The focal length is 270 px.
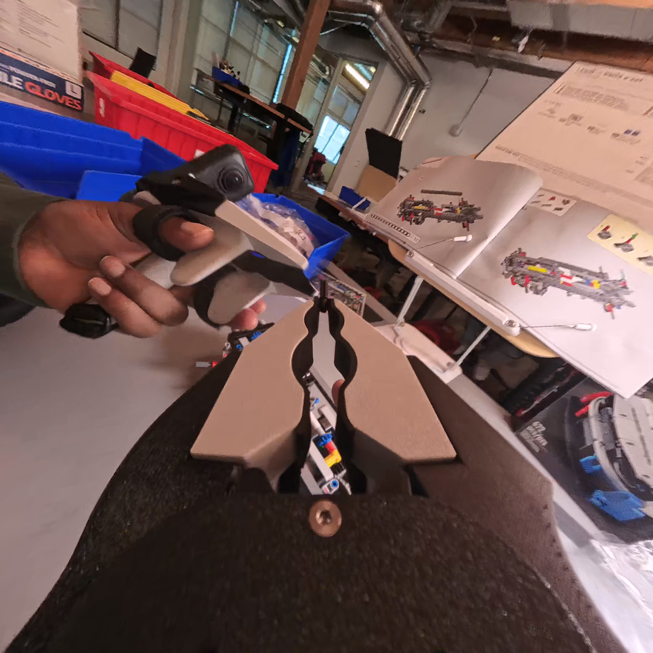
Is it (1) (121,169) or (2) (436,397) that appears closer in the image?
(2) (436,397)

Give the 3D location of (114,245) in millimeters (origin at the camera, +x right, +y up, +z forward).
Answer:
(-135, 52, 175)

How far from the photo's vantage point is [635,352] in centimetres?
33.4

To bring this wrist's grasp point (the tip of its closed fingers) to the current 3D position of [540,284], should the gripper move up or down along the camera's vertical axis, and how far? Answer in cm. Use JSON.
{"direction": "up", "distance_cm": 4.4}

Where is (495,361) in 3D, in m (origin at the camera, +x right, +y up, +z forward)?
(1.358, -0.282, 2.198)

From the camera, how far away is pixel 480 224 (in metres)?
0.437

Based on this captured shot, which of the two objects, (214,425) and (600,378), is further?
(600,378)

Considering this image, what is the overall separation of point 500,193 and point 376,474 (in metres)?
0.512

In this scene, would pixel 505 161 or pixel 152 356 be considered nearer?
pixel 152 356

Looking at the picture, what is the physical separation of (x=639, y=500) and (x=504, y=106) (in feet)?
17.288

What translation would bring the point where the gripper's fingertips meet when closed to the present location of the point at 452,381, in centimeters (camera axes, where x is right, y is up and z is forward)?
(24.9, -12.2, 38.9)

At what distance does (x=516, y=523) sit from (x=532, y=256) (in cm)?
45.5

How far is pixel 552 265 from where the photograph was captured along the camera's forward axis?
1.261 ft

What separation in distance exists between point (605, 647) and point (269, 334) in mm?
100

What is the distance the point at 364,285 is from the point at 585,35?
319.0cm

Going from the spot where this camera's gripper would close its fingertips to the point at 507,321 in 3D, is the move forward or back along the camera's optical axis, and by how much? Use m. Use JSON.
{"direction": "forward", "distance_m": 0.238}

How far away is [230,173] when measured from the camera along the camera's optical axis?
24.8 cm

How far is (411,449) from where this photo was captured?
2.57 inches

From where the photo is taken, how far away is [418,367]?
0.090 meters

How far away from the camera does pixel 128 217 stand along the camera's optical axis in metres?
0.168

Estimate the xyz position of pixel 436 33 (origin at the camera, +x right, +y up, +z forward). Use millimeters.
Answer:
(1544, 4094, 3832)

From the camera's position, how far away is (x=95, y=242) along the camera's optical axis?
0.171 m

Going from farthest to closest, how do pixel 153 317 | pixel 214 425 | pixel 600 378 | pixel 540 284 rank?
pixel 540 284
pixel 600 378
pixel 153 317
pixel 214 425

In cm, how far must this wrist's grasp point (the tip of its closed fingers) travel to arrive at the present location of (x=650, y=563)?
47.2

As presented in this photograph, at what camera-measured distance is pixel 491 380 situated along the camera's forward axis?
235.6 centimetres

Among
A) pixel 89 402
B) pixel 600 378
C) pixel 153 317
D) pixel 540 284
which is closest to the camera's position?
pixel 153 317

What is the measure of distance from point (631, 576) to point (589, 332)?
0.868 ft
